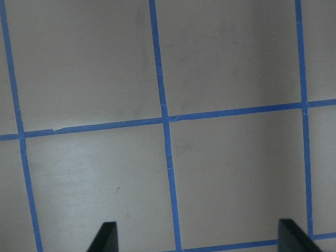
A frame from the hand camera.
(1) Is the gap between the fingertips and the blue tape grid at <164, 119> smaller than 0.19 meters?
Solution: nope
